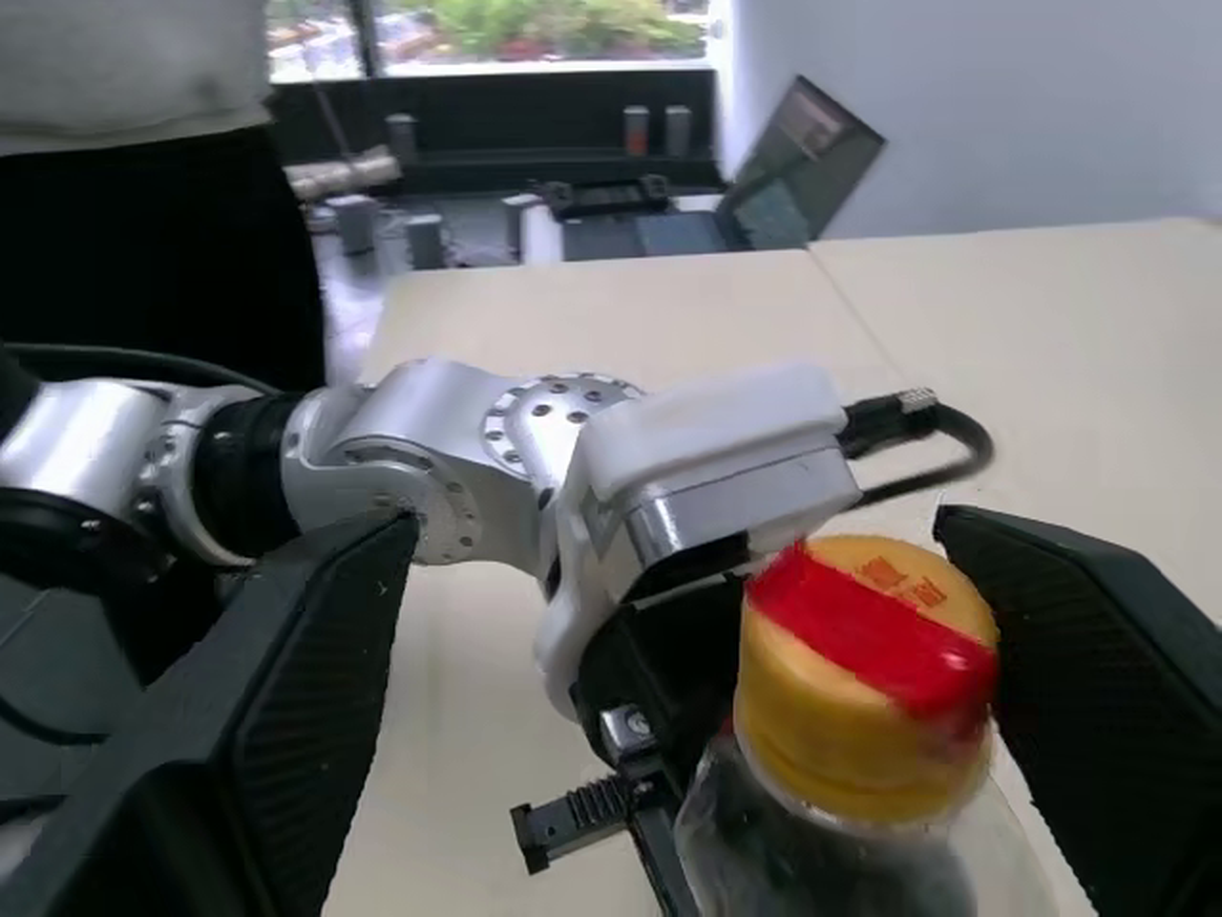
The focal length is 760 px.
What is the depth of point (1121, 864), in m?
0.069
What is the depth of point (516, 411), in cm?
23.8
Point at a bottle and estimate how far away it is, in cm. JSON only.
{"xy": [842, 801], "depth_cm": 8.5}
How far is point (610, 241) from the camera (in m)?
1.037
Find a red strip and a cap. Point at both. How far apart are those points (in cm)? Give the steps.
Red strip: pixel (909, 658), depth ≈ 8.3 cm
Cap: pixel (867, 667), depth ≈ 8.2 cm
Difference across the image ≈ 0.5 cm
Depth difference = 8.3 - 8.2 = 0.1 cm
Distance = sqrt(difference across the image^2 + depth difference^2) = sqrt(0.5^2 + 0.1^2) = 0.5 cm
